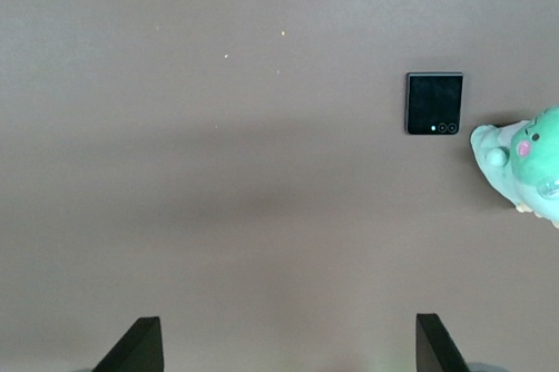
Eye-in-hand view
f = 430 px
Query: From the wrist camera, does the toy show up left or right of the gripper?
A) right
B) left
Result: A) right
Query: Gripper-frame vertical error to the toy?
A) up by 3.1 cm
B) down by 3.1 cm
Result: A) up by 3.1 cm
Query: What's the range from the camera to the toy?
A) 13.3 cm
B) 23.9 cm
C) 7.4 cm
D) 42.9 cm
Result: D) 42.9 cm
